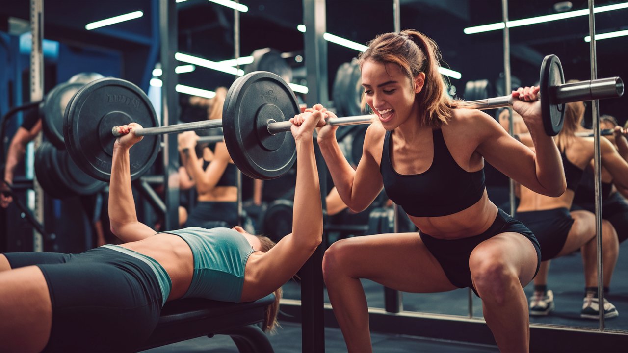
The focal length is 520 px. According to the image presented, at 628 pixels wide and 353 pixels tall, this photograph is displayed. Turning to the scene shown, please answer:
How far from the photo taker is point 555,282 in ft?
13.5

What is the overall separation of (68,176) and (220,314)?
7.56ft

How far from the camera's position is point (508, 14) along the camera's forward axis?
2.98 metres

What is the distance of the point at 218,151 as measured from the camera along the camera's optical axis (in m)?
4.12

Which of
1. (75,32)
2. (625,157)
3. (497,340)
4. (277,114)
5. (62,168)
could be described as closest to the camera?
(497,340)

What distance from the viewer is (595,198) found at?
8.55ft

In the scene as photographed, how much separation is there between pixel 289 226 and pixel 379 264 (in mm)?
2591

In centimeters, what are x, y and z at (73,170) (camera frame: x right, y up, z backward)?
(-164, 4, -357)

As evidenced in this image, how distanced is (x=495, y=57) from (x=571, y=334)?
1.64m

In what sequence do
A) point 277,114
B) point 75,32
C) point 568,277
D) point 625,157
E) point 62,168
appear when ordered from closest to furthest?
point 277,114
point 625,157
point 62,168
point 568,277
point 75,32

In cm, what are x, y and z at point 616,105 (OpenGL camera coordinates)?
(152, 36, -263)

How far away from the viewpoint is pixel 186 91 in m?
4.58

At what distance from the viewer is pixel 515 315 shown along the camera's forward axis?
1.47m

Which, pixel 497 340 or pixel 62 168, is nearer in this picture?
pixel 497 340

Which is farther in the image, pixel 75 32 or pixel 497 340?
pixel 75 32

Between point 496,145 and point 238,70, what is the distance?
107 inches

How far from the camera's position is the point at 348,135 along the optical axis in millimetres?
4504

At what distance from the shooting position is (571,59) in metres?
2.70

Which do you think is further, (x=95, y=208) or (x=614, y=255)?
(x=95, y=208)

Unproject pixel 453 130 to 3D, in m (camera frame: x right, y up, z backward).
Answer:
(0.44, 0.15, -1.67)

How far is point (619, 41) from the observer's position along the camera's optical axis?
255cm

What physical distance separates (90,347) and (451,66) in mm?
2841

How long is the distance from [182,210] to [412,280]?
315cm
